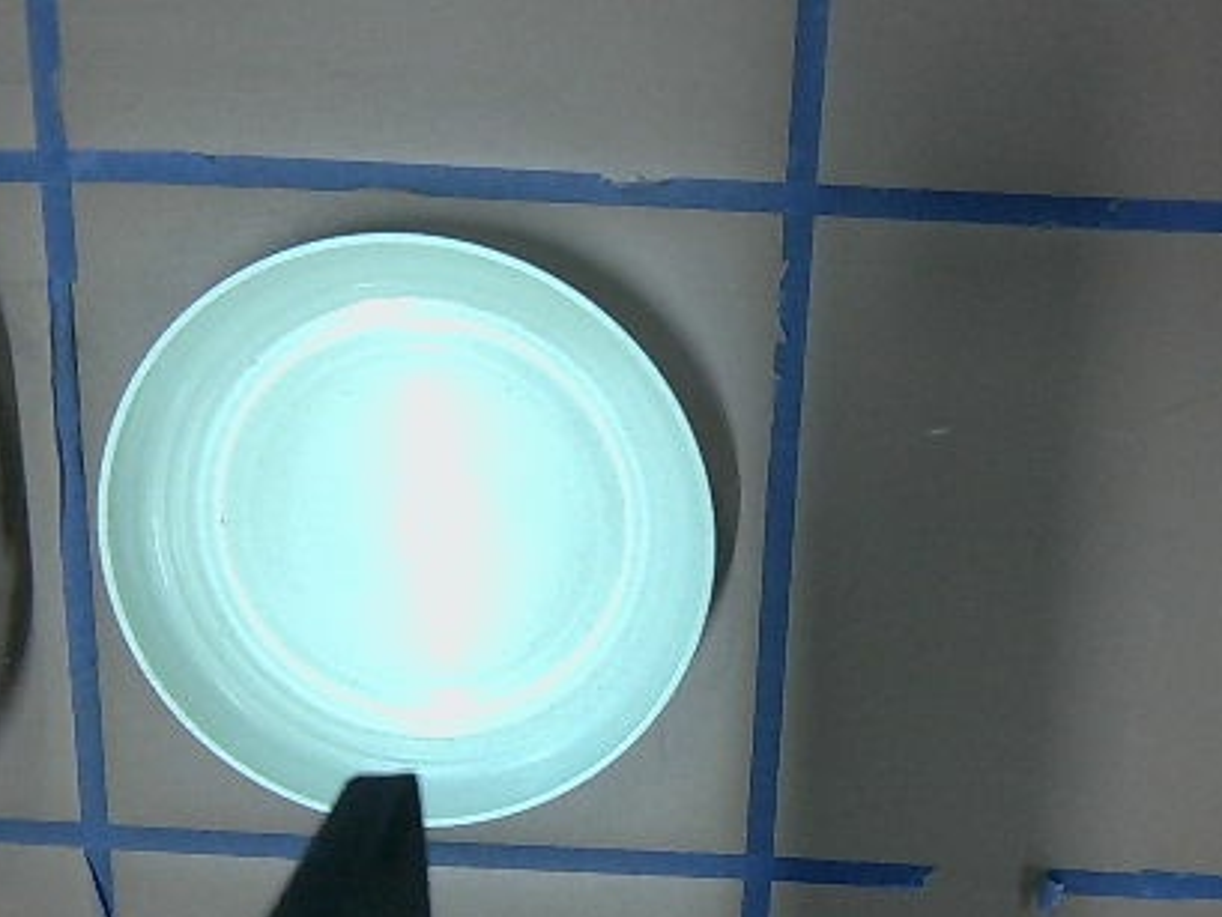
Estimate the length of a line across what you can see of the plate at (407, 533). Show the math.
Physical size: about 19.8 cm
Edge pixels: (100, 528), (712, 528)
Apparent size = 712 - 100 = 612 px
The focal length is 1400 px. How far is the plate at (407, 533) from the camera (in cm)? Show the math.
Distance = focal length * physical size / apparent size = 1400 * 19.8 / 612 = 45.3 cm
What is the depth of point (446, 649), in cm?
47.5
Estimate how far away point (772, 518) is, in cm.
46.9
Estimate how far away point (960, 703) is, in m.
0.485
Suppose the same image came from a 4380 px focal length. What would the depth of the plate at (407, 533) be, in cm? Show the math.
Distance = focal length * physical size / apparent size = 4380 * 19.8 / 612 = 141.7 cm
